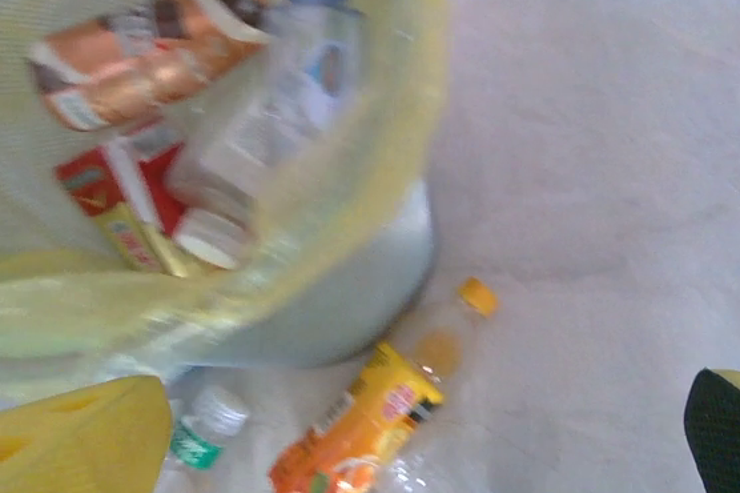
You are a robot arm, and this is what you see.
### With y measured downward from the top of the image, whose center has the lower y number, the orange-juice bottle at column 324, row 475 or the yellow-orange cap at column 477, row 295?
The yellow-orange cap.

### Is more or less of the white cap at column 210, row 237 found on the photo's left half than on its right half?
More.

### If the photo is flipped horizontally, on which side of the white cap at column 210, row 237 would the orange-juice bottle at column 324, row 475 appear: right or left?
Left.

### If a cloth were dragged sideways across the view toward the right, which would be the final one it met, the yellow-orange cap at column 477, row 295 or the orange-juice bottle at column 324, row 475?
The yellow-orange cap.

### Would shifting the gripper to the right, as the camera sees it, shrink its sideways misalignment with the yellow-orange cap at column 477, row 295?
Yes.

